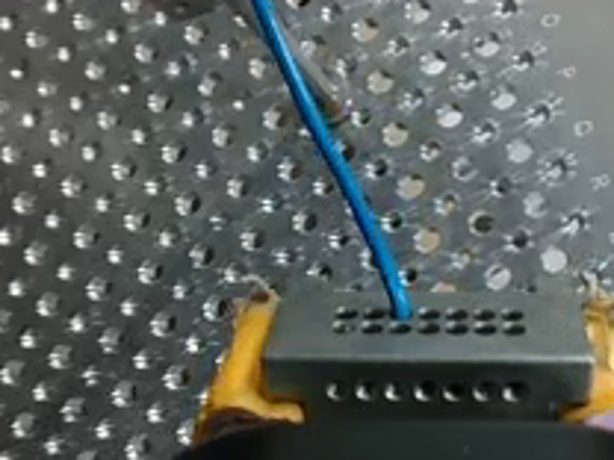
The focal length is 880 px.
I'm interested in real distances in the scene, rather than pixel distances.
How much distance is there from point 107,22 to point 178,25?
0.028 metres

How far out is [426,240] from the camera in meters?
0.309

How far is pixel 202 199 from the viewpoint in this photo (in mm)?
332

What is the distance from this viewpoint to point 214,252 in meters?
0.329

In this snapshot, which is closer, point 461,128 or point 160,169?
point 461,128

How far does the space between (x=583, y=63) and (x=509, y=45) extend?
2.7 cm

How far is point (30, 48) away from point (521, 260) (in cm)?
20.3

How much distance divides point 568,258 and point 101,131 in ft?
0.586

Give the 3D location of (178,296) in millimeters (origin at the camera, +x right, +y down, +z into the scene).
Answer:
(-46, 24, 331)

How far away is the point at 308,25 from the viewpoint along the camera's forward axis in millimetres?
331

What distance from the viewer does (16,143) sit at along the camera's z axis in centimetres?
35.6

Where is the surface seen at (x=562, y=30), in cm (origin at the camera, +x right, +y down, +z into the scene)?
(8.9, -7.0, 30.6)

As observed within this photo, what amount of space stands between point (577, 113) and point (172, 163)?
5.82 inches

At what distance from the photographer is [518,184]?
302 millimetres

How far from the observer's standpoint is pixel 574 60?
0.994 feet

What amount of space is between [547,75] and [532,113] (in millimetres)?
14

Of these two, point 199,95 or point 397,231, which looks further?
point 199,95

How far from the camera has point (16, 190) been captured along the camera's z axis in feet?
1.156

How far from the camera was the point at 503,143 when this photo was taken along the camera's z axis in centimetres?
30.5

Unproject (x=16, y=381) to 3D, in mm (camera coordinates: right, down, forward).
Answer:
(-106, 57, 342)

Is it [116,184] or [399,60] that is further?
[116,184]
